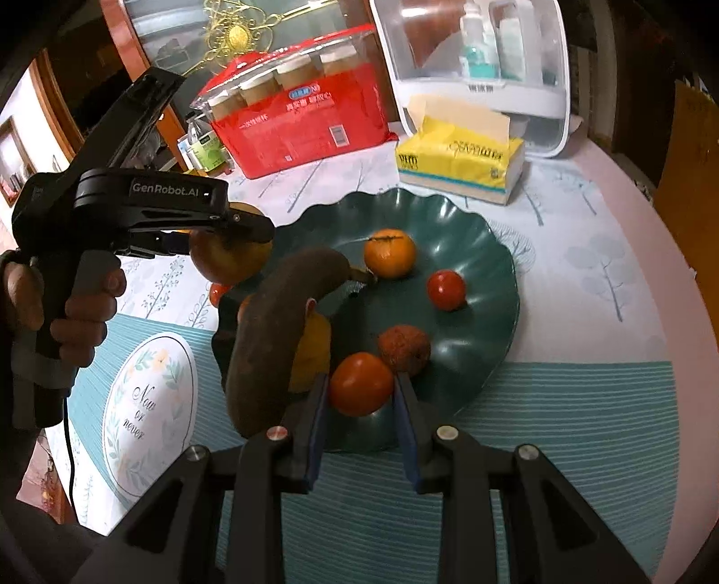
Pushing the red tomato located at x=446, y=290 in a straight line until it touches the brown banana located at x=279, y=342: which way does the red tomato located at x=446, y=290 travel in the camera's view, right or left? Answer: left
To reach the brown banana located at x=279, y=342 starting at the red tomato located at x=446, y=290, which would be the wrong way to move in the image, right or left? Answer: right
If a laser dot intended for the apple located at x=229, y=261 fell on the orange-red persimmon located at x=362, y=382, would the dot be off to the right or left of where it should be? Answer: right
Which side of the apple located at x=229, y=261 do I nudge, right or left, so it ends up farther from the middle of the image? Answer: right
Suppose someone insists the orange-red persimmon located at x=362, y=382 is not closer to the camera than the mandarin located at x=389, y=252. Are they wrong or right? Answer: wrong
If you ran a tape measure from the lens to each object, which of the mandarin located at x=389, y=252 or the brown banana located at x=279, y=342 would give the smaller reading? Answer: the brown banana
